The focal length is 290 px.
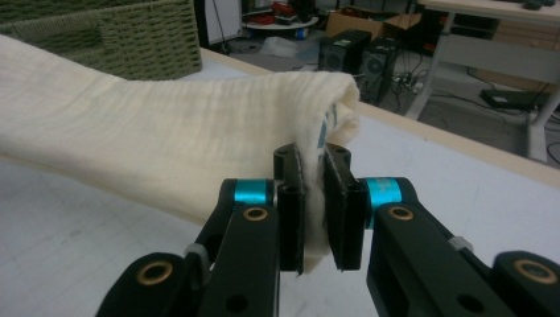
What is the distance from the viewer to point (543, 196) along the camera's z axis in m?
0.29

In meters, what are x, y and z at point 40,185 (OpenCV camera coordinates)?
(-0.239, 0.028, 0.285)

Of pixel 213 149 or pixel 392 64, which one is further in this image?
pixel 392 64

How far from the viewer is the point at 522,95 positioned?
1.82m

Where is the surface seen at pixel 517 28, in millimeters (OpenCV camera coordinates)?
(1542, -843, 1853)

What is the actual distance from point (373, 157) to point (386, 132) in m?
0.06

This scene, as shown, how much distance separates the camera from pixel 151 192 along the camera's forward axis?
6.24 inches

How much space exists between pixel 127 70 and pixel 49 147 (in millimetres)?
301

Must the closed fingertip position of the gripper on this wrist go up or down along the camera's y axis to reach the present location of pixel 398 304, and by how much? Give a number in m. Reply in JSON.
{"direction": "down", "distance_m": 0.025}

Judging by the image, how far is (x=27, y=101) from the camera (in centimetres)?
17.6

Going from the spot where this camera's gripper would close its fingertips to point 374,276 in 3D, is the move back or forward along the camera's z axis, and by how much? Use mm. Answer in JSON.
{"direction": "back", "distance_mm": 40}

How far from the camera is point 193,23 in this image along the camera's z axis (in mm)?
472

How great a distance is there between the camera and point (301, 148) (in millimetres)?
104

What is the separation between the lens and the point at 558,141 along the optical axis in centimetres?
151.5

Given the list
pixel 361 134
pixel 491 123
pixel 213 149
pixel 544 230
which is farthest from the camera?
pixel 491 123

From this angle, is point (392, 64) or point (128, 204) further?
point (392, 64)

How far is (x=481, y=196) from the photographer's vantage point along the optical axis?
0.29 m

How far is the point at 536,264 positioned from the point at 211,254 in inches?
2.58

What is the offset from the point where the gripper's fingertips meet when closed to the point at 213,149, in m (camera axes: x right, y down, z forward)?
(-0.046, -0.011, 0.050)

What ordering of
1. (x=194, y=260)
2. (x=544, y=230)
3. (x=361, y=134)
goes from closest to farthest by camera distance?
(x=194, y=260) < (x=544, y=230) < (x=361, y=134)

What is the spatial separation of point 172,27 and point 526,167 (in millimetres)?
516

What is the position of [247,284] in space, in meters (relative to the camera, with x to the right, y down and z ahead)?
(-0.005, 0.021, 0.048)

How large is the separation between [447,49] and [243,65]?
146.6 cm

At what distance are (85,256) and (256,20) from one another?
2.97m

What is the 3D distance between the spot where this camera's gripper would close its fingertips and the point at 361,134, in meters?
0.28

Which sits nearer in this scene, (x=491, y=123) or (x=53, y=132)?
(x=53, y=132)

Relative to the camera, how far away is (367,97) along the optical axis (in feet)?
5.70
